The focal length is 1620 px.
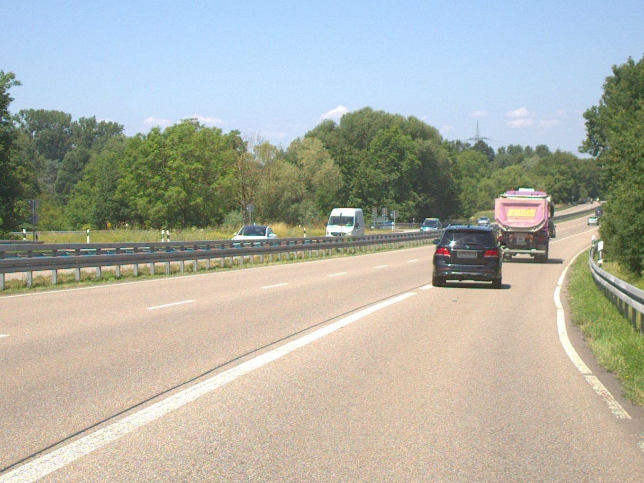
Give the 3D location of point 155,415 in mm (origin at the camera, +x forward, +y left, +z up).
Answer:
(12480, 1280, -1329)

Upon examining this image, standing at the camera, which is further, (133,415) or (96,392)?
(96,392)

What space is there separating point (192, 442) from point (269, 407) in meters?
2.37

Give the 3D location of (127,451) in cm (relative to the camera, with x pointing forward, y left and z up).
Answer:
(1053, 126, -135)

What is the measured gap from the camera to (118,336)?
2086 centimetres

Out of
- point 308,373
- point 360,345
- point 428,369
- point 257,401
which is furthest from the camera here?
point 360,345

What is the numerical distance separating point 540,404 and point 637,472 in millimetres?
4105

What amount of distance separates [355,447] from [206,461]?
4.34ft

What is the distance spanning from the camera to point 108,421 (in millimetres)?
12138

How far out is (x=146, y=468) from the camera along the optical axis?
32.1ft

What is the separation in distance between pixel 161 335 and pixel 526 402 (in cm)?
780

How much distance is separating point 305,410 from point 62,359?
504 centimetres

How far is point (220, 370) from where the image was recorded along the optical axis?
655 inches

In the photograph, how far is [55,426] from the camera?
1160 centimetres

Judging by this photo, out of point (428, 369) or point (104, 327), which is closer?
point (428, 369)

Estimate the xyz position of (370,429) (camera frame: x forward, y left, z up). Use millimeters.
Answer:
(12182, -363, -1395)

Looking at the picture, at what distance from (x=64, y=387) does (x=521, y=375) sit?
5165 millimetres

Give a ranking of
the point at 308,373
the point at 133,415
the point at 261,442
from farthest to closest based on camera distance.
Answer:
the point at 308,373
the point at 133,415
the point at 261,442

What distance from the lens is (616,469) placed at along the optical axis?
1048 centimetres

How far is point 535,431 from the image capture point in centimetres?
1232

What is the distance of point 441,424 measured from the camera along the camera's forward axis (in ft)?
41.2

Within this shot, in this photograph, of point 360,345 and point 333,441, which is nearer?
point 333,441

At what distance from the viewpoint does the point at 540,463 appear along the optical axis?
10673mm
